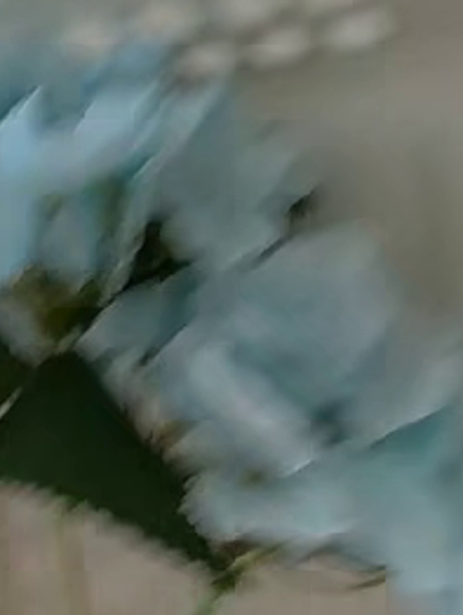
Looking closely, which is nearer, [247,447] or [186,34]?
[247,447]

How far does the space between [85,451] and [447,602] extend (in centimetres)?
9.8

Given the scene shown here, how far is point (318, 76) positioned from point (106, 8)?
88 millimetres

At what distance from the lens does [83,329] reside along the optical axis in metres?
0.26

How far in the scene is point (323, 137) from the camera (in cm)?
32.1

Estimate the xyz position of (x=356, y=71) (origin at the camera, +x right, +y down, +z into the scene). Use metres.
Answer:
(0.042, -0.081, 0.313)

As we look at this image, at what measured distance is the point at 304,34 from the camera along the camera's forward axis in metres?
0.29

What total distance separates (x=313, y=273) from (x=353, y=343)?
2.2cm

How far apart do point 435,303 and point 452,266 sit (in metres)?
0.01

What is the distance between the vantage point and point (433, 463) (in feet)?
0.78

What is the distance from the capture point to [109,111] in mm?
234

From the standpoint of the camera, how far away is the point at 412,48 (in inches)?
11.94

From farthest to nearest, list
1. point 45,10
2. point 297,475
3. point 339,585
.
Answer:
1. point 339,585
2. point 45,10
3. point 297,475

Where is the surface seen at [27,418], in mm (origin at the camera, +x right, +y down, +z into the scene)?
(-53, 29, 240)

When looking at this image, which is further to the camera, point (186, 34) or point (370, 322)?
point (186, 34)

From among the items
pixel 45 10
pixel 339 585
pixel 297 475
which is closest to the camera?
pixel 297 475

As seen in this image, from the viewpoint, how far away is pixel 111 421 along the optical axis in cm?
24.6

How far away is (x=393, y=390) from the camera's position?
0.24 m

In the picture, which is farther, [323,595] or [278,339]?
[323,595]

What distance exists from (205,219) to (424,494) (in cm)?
9.2

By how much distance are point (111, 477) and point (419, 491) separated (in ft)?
0.25

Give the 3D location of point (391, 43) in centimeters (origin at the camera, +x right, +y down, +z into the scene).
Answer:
(5.2, -8.7, 30.2)

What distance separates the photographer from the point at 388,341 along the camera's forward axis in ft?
0.83
